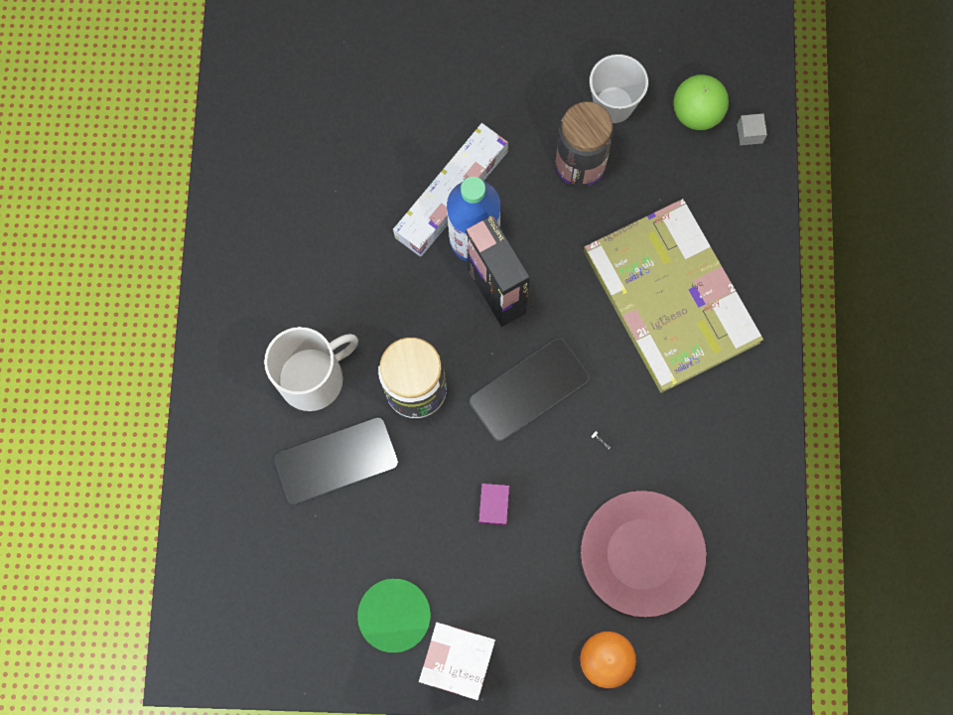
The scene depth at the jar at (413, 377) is 1.62 meters.
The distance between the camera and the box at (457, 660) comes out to 1.48 meters.
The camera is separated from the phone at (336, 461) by 1.72 meters.
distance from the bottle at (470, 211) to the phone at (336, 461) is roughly 0.38 meters
